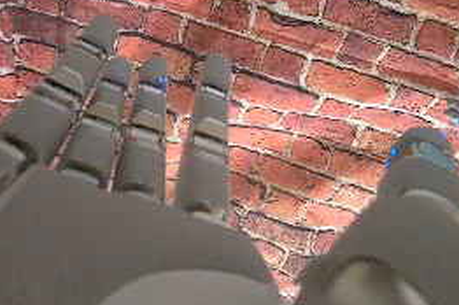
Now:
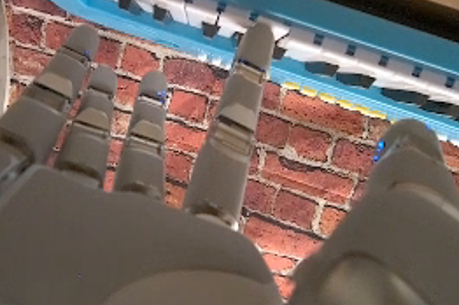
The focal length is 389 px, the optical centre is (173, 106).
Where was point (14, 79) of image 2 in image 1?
out of view
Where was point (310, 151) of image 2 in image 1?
[302, 5]
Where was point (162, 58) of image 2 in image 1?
out of view
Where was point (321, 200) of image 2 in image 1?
[309, 55]
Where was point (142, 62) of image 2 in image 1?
out of view
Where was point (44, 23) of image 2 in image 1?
out of view
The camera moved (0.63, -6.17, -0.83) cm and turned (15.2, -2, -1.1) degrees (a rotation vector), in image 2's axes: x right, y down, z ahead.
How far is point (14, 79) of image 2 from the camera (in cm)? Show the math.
In image 1: out of view, so can't triangulate
Estimated depth ≈ 90.8 cm
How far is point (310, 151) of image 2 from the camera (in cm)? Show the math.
In image 1: (302, 5)
Lens distortion: small, but non-square pixels can throw off triangulation
Estimated depth ≈ 86.0 cm
